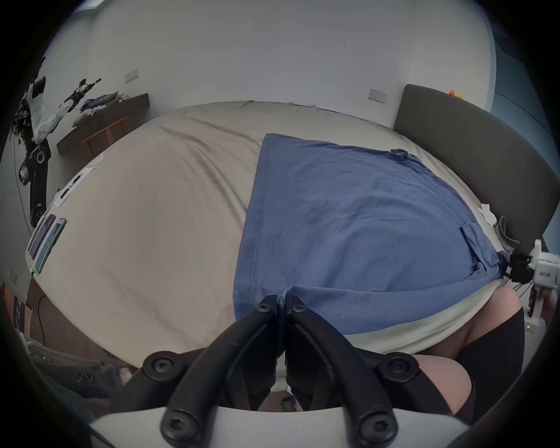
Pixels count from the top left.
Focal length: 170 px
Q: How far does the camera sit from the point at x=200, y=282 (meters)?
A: Approx. 0.161 m.
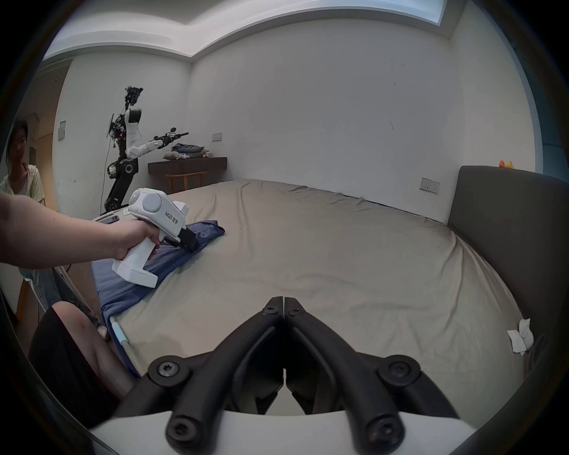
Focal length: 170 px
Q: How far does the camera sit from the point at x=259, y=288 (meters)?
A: Approx. 0.338 m.
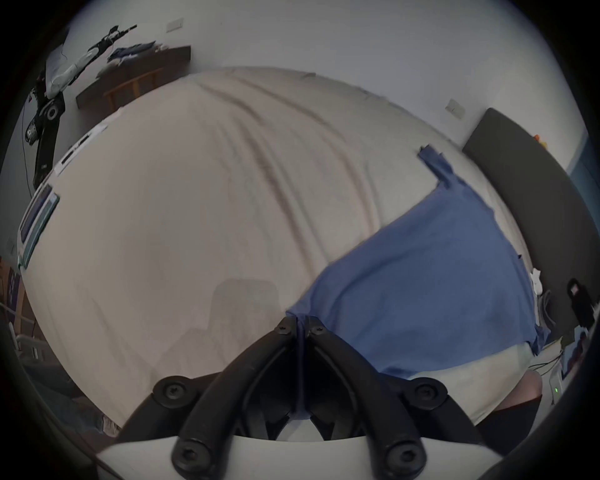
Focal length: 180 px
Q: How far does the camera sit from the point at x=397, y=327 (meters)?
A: Approx. 0.148 m.
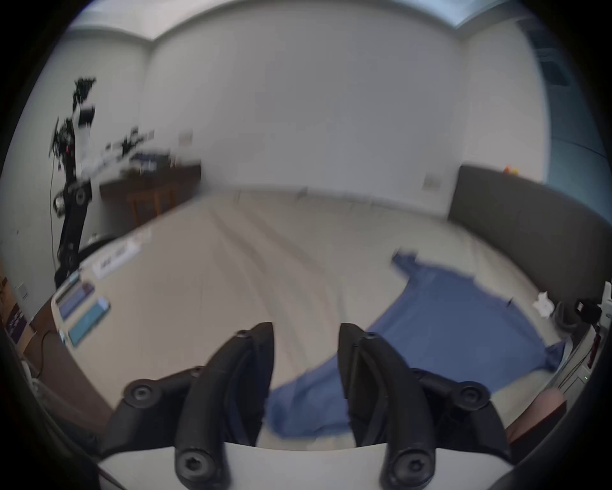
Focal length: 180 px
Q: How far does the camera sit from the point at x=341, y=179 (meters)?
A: Approx. 1.323 m.
